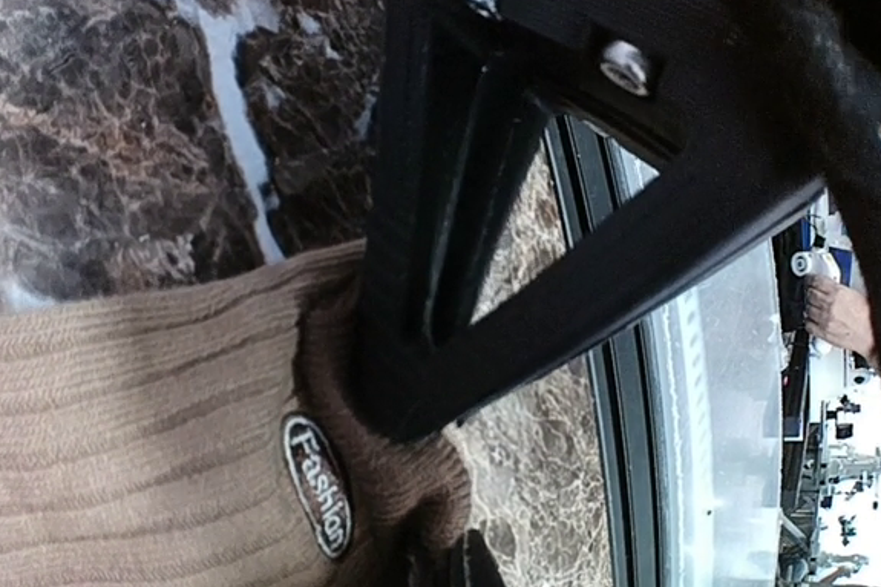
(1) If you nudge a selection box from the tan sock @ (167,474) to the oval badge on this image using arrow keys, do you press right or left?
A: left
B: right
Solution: B
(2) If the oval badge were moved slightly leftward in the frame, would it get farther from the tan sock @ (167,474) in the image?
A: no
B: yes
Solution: A
